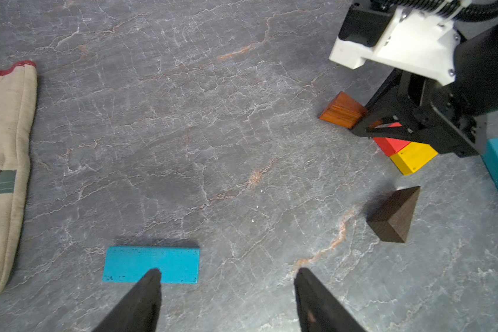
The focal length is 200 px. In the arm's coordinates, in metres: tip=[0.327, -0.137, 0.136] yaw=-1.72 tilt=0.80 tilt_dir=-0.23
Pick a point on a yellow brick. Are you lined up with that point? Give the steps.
Yellow brick: pixel (413, 157)
Going straight down, the gripper lands at: (215, 257)
Gap right in the picture ≈ 0.239 m
Gap up in the picture ≈ 0.104 m
Picture right, in the arm's axes = (cos(yaw), sin(yaw)) = (cos(-1.72), sin(-1.72)) = (-0.149, -0.989)
Picture up, in the arm's axes = (-sin(yaw), cos(yaw)) = (0.989, -0.149)
Move = gap right · picture right + gap up · picture up = 0.239 · (-0.149, -0.989) + 0.104 · (0.989, -0.149) = (0.067, -0.252) m
New position = tip + move = (0.327, -0.137) + (0.067, -0.252) = (0.394, -0.389) m
Distance to move = √(0.067² + (-0.252)²) = 0.261 m
Lined up (within 0.02 m)? 0.261 ≥ 0.02, so no
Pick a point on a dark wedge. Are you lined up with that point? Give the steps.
Dark wedge: pixel (394, 213)
Going straight down, the gripper lands at: (215, 257)
Gap right in the picture ≈ 0.185 m
Gap up in the picture ≈ 0.040 m
Picture right, in the arm's axes = (cos(yaw), sin(yaw)) = (cos(-1.72), sin(-1.72)) = (-0.149, -0.989)
Picture up, in the arm's axes = (-sin(yaw), cos(yaw)) = (0.989, -0.149)
Move = gap right · picture right + gap up · picture up = 0.185 · (-0.149, -0.989) + 0.040 · (0.989, -0.149) = (0.012, -0.189) m
New position = tip + move = (0.327, -0.137) + (0.012, -0.189) = (0.339, -0.326) m
Distance to move = √(0.012² + (-0.189)²) = 0.189 m
Lined up (within 0.02 m)? 0.189 ≥ 0.02, so no
